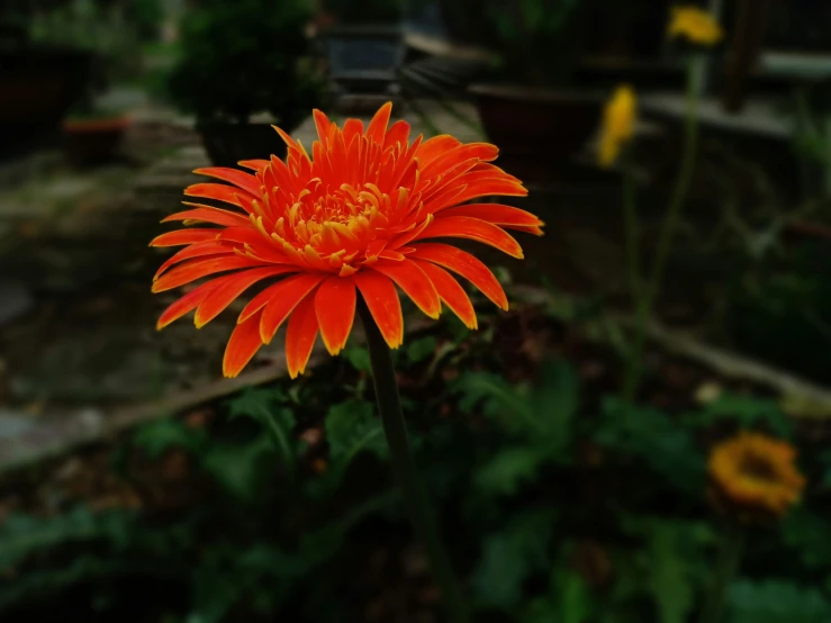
Work out how long the orange gerbera flower at (340, 235) is. No need to be exact.
Approximately 0.10 m.
